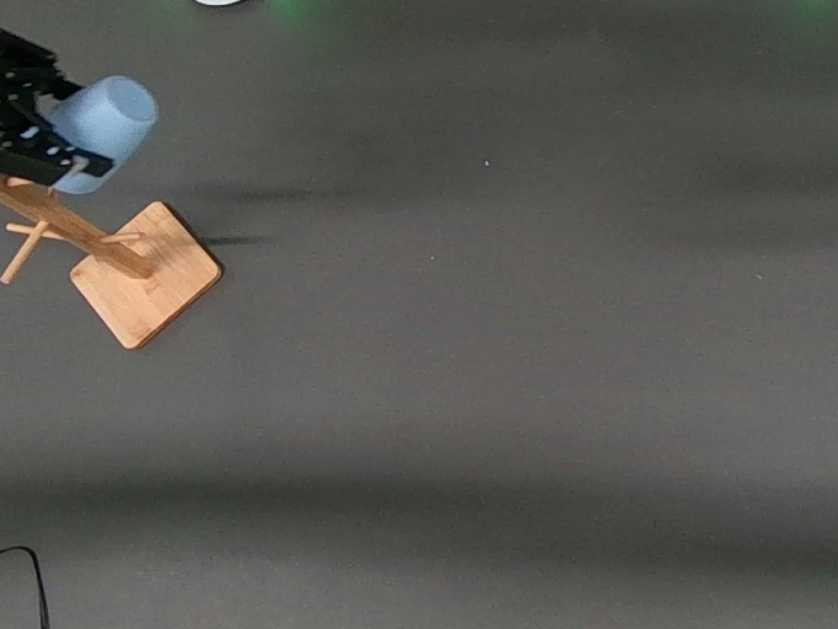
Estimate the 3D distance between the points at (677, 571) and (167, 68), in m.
1.021
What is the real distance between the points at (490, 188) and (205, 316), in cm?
42.5
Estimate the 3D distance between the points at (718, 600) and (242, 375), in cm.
65.7
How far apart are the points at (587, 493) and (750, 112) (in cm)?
57.9
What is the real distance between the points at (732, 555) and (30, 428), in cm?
90.6
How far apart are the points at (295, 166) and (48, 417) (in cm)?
45.8
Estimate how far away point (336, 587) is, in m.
0.964
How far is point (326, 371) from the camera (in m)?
1.056
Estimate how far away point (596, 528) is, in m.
0.976
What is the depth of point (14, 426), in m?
1.045
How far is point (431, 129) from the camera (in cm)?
117.4
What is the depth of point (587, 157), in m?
1.149
